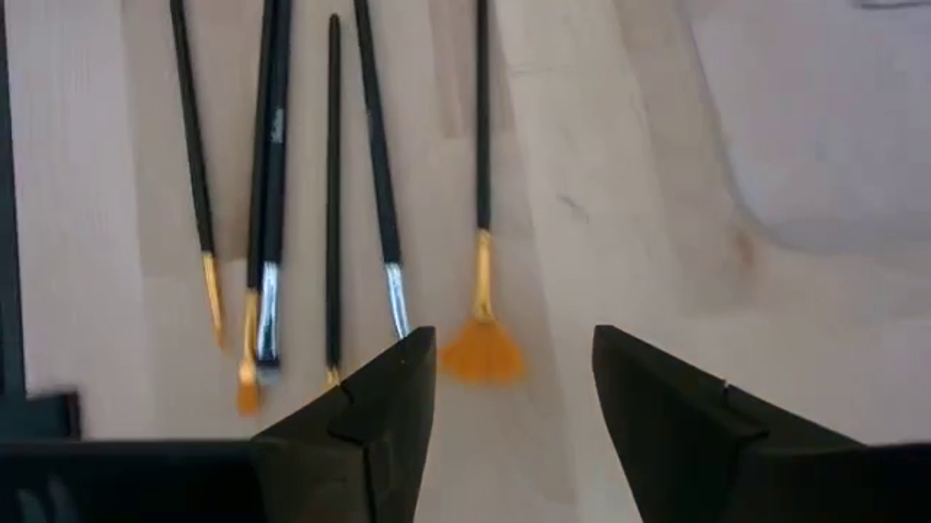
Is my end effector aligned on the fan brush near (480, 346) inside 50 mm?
yes

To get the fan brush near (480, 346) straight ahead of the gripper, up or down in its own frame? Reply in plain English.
In the gripper frame, pointing straight at the fan brush near (480, 346) requires the gripper to move down.

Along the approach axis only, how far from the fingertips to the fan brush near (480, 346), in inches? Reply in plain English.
Ignoring sideways offset, the fan brush near (480, 346) is ahead of the fingertips along the gripper's axis by 1.9 in.

